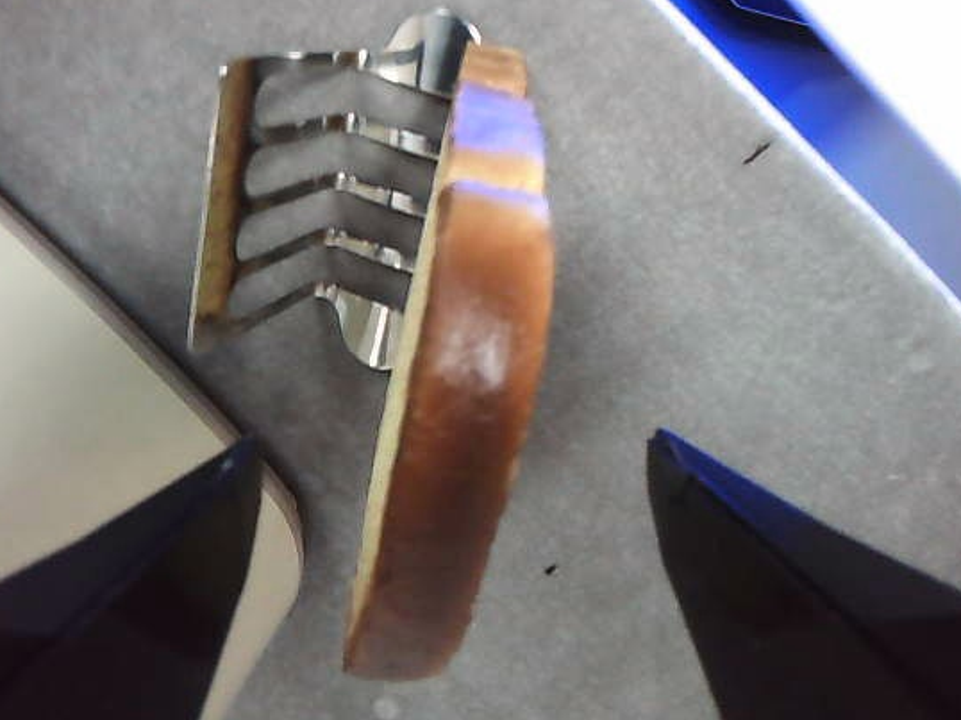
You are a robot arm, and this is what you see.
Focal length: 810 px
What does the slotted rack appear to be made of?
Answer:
It appears to be made of shiny metal.
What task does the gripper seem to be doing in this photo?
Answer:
It seems to be reaching for a slice of bread that is in or next to a rack.
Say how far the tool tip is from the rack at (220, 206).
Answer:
Around 12cm to the rack at (220, 206).
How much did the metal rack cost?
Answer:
I can't tell what it cost from a photo.
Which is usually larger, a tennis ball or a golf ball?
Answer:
A tennis ball is usually larger than a golf ball.
